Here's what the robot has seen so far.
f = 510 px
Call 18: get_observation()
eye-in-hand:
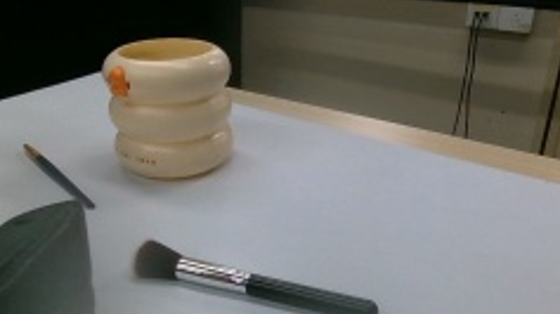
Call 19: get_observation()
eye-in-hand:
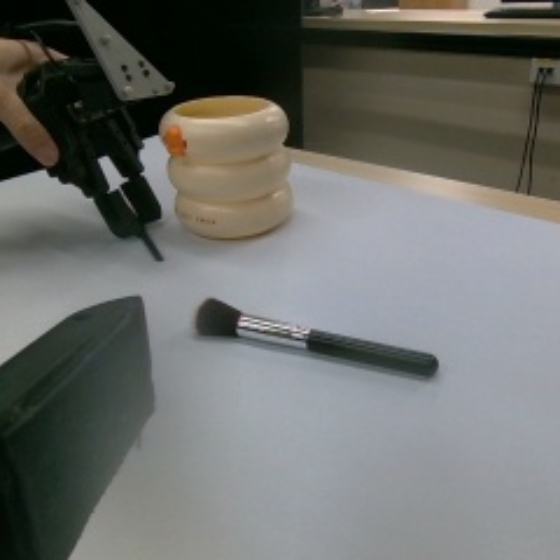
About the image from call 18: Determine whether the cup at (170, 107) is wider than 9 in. No
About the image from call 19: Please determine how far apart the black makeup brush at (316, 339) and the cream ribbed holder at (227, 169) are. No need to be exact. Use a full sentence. A straight line from the black makeup brush at (316, 339) to the cream ribbed holder at (227, 169) would be 7 in long.
